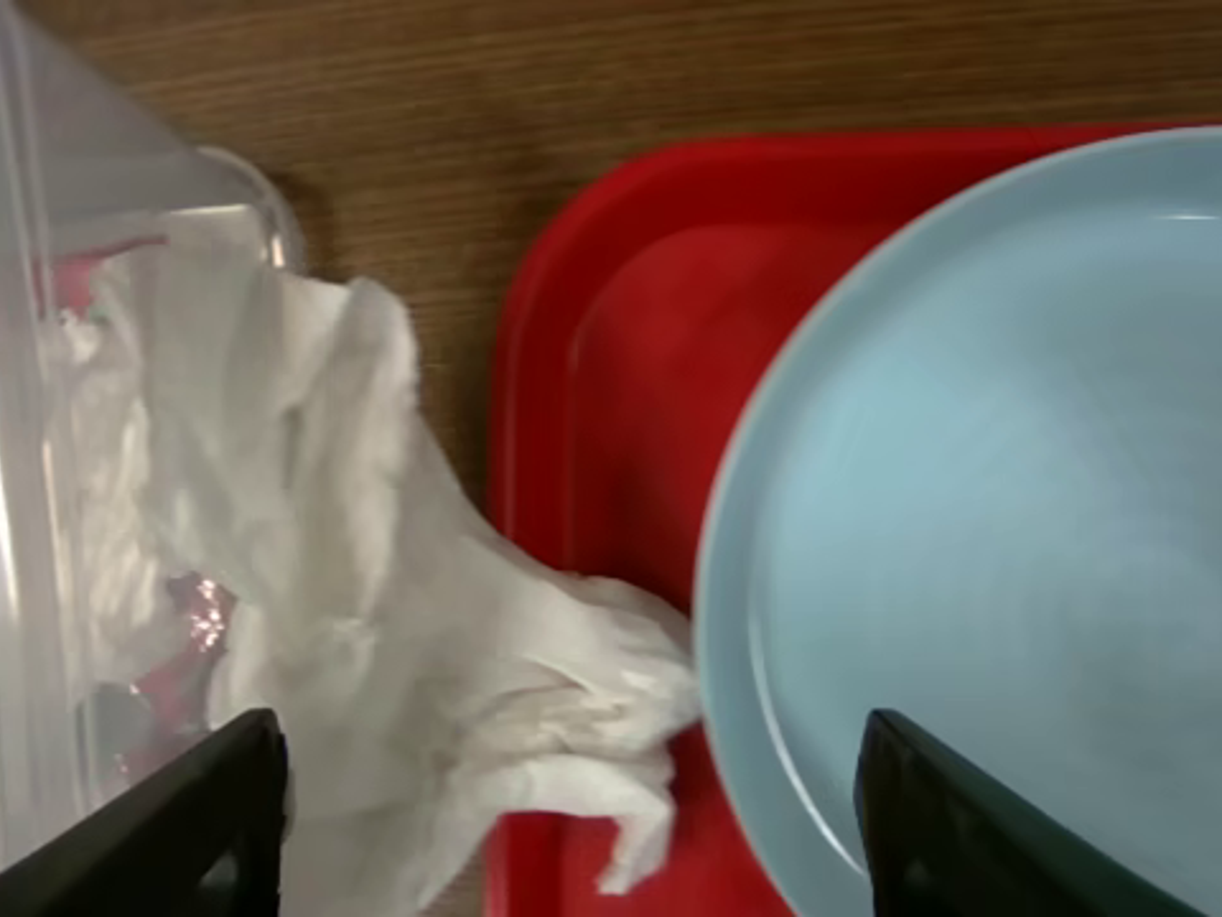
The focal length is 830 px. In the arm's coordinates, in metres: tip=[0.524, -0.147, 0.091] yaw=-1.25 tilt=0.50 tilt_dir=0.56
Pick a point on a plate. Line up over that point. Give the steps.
Plate: pixel (1050, 531)
Going straight down, the gripper lands at: (618, 643)
Error right in the image: about 0.089 m
Error up in the image: about 0.022 m
Image right, in the arm's axes = (cos(yaw), sin(yaw)) = (cos(-1.25), sin(-1.25)) = (0.315, -0.949)
Image up, in the arm's axes = (-sin(yaw), cos(yaw)) = (0.949, 0.315)
Move = error right * image right + error up * image up = 0.089 * (0.315, -0.949) + 0.022 * (0.949, 0.315) = (0.049, -0.078) m
Target = tip + move = (0.524, -0.147) + (0.049, -0.078) = (0.573, -0.225) m
Distance to move = sqrt(0.049^2 + (-0.078)^2) = 0.092 m
Lined up already (within 0.02 m)? 0.092 >= 0.02, so no
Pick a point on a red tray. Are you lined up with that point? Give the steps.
Red tray: pixel (693, 253)
Going straight down, the gripper lands at: (618, 643)
Error right in the image: about 0.014 m
Error up in the image: about 0.082 m
Image right, in the arm's axes = (cos(yaw), sin(yaw)) = (cos(-1.25), sin(-1.25)) = (0.315, -0.949)
Image up, in the arm's axes = (-sin(yaw), cos(yaw)) = (0.949, 0.315)
Move = error right * image right + error up * image up = 0.014 * (0.315, -0.949) + 0.082 * (0.949, 0.315) = (0.082, 0.013) m
Target = tip + move = (0.524, -0.147) + (0.082, 0.013) = (0.606, -0.134) m
Distance to move = sqrt(0.082^2 + 0.013^2) = 0.083 m
Lined up (within 0.02 m)? 0.083 >= 0.02, so no
